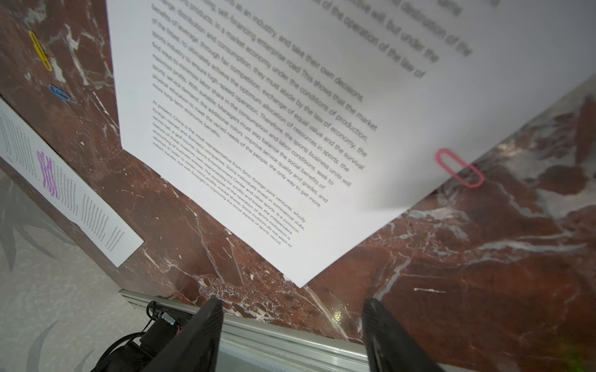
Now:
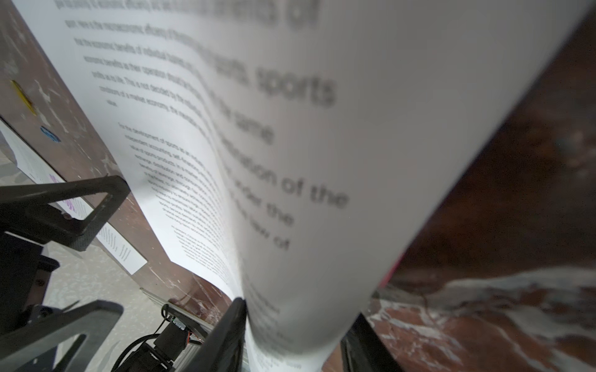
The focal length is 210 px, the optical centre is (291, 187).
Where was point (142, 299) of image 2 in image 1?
[122, 304]
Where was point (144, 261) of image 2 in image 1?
[139, 242]
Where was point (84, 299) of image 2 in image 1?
[55, 303]
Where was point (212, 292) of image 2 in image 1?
[222, 256]
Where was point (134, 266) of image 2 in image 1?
[122, 254]
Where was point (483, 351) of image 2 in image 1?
[486, 215]
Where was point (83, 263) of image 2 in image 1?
[55, 264]
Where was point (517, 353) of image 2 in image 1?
[511, 205]
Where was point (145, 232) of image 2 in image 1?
[152, 197]
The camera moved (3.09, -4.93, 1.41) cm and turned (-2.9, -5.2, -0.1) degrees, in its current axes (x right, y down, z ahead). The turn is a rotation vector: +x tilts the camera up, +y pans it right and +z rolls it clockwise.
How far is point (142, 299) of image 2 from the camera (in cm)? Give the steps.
Same point in image 1: (122, 304)
Lens distortion: small, but non-square pixels can throw off triangulation
Depth ≈ 71.9 cm
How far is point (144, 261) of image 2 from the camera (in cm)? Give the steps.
Same point in image 1: (139, 242)
Lens distortion: small
Without the rotation = (139, 242) rotated by (2.9, 5.2, 0.1) degrees = (168, 228)
Shift in y = 228 − 261 = -33 px
Pixels from centre = 228 − 187 = 41 px
Depth = (focal length × move down − pixels from centre × move ahead) ÷ shift = (210 × (-4.93) − 41 × 1.41) ÷ (-33) = (-1035.3 − 57.81) ÷ (-33) = -1093.11 ÷ (-33) = 33.1 cm
